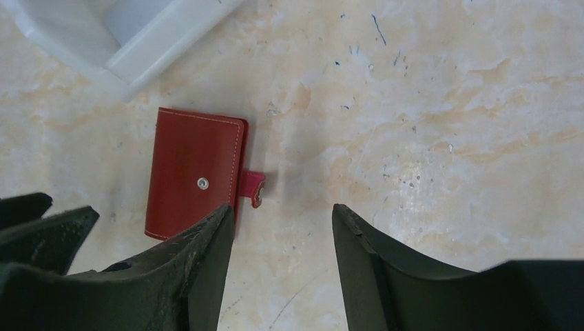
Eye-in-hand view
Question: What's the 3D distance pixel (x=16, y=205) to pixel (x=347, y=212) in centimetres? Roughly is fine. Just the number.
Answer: 23

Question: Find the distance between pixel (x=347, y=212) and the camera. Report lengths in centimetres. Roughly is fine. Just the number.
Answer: 13

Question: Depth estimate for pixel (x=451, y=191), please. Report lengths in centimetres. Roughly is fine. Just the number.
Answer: 22

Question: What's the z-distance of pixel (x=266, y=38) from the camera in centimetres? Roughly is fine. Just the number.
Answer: 23

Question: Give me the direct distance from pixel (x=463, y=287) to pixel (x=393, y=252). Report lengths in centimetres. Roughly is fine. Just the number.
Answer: 4

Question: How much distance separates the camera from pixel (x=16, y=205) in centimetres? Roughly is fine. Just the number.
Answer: 20

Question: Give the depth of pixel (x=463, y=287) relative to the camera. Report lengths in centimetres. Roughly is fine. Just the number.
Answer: 4

